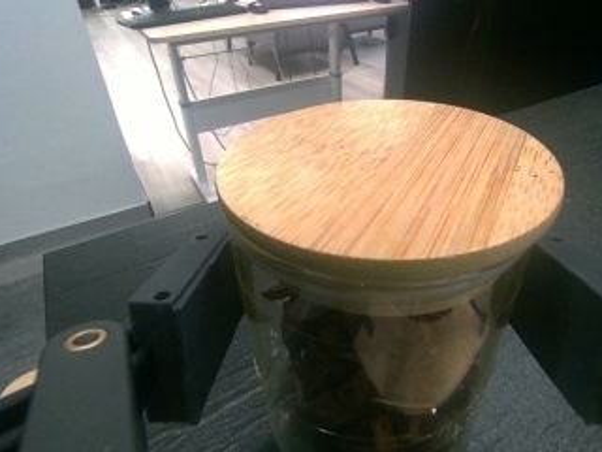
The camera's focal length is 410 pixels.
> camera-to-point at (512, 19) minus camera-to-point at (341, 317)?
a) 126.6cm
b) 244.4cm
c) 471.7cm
a
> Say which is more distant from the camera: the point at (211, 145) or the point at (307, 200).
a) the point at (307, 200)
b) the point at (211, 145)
b
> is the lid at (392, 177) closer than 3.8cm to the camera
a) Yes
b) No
b
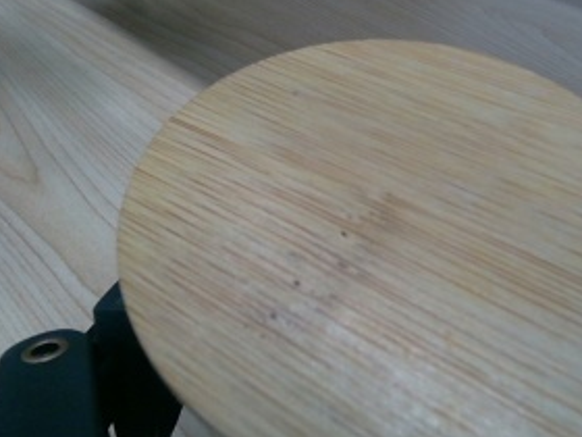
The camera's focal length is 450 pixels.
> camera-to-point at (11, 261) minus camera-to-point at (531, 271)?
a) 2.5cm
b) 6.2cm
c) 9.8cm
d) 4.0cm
c
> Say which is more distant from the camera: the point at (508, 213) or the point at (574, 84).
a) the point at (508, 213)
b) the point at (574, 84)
b
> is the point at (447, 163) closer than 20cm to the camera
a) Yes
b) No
a
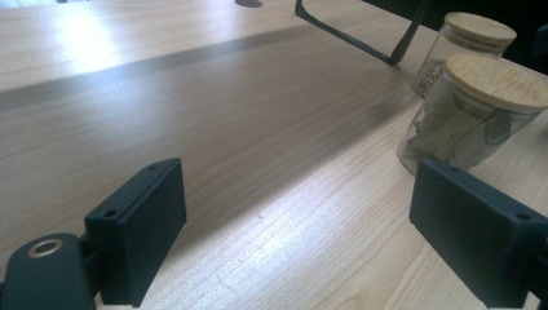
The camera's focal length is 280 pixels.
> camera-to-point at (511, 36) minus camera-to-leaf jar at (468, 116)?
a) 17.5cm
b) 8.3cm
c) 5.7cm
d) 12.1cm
b
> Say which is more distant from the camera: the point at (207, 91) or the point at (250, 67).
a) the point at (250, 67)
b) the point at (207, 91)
a
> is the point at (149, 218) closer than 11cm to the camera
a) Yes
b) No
a
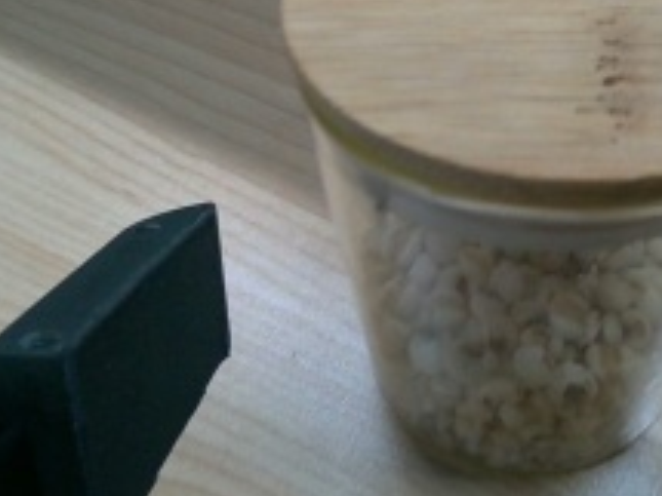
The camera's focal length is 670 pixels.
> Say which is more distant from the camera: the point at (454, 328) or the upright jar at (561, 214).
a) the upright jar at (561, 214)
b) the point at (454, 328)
b
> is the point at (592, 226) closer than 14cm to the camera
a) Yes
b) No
a
